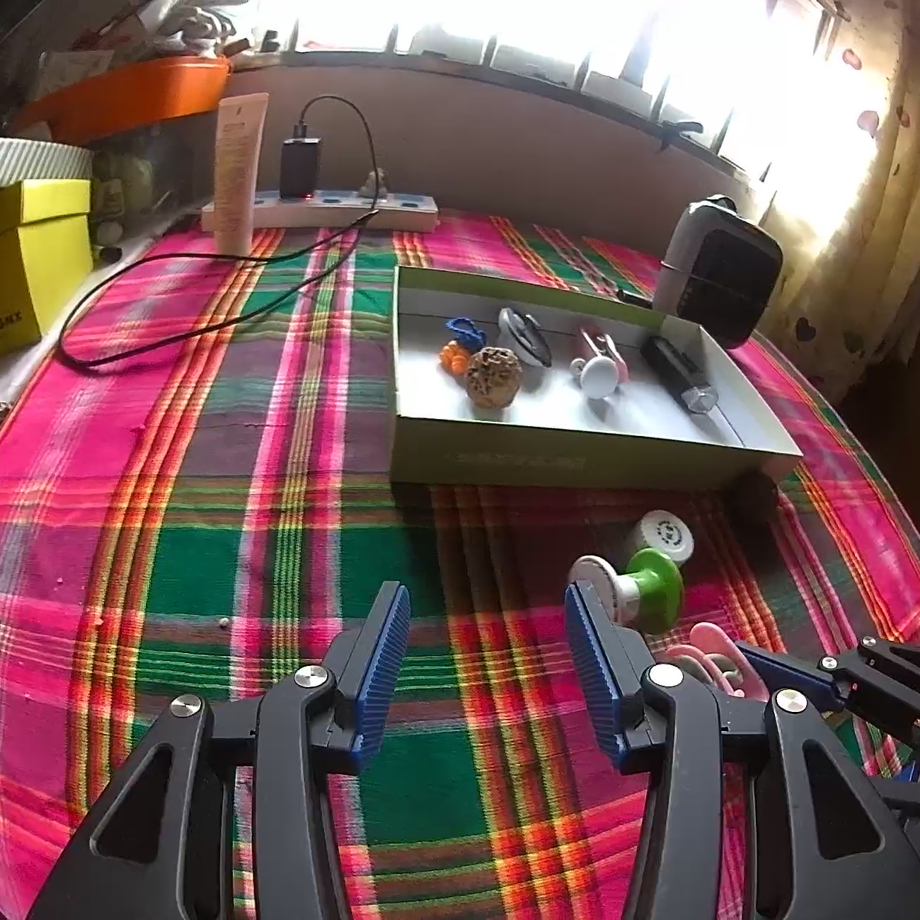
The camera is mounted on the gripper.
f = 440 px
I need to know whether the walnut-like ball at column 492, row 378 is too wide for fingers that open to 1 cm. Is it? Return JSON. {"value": true}
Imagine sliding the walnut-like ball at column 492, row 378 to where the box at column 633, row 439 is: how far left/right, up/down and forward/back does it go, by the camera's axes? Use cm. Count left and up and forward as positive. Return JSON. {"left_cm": -6.1, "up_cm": -3.1, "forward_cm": -2.7}
